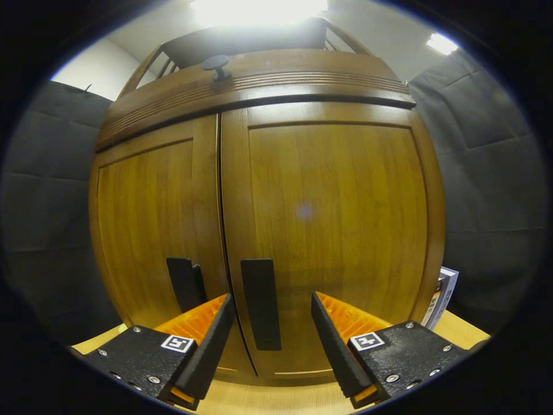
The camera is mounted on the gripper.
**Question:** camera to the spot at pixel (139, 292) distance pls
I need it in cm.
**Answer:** 20.1 cm from the camera.

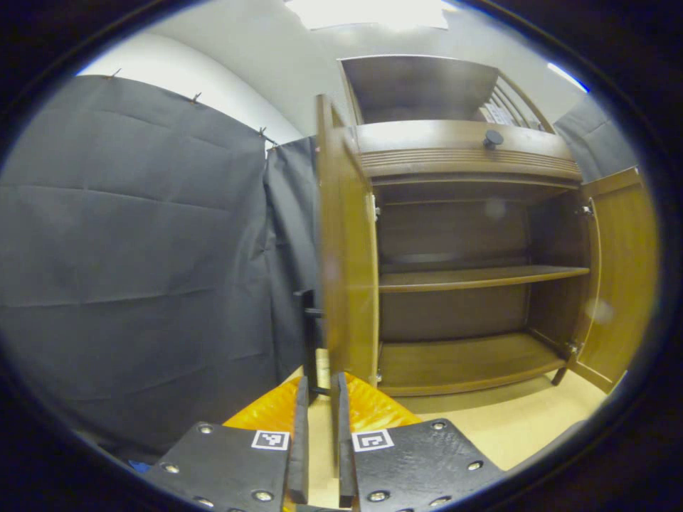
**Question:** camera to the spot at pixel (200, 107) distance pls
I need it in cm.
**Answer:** 48.1 cm from the camera.

